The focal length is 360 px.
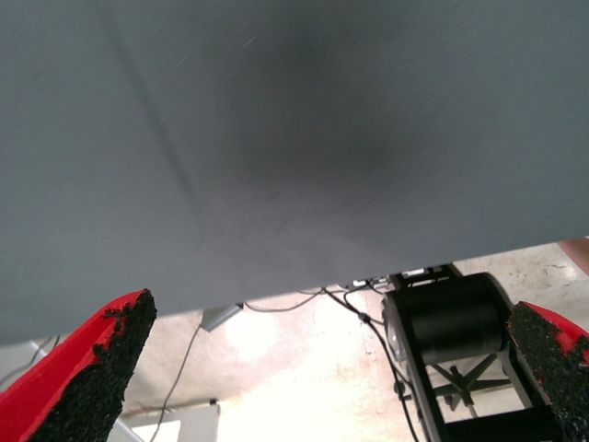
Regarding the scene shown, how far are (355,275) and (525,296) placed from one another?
1771mm

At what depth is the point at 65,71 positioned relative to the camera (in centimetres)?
16.0

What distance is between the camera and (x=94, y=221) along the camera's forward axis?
0.695ft

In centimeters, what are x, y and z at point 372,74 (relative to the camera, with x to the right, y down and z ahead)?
(3.4, -7.2, 17.0)

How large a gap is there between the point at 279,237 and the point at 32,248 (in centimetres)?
15.4

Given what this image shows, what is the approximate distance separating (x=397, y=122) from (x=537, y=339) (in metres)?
0.129

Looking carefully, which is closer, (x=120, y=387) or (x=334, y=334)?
(x=120, y=387)

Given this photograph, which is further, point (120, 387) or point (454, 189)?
point (454, 189)

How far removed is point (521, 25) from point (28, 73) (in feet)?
0.738

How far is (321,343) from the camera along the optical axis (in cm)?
177.9

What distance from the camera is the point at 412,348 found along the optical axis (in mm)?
493

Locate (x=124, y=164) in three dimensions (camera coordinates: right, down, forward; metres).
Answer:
(-0.094, -0.032, 0.190)

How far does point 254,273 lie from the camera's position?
247 millimetres

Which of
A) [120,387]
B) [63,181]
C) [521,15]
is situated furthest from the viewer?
[63,181]

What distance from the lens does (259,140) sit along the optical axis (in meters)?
0.187

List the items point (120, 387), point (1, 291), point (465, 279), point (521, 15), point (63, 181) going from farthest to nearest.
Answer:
point (465, 279) → point (1, 291) → point (63, 181) → point (521, 15) → point (120, 387)

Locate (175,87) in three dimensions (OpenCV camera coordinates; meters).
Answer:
(-0.059, -0.064, 0.167)

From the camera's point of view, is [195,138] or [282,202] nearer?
[195,138]

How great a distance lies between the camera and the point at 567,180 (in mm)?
217

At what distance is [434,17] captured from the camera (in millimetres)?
157

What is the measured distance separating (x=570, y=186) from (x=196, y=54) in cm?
22.8

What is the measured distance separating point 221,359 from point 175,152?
5.918 feet

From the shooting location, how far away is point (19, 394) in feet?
0.199
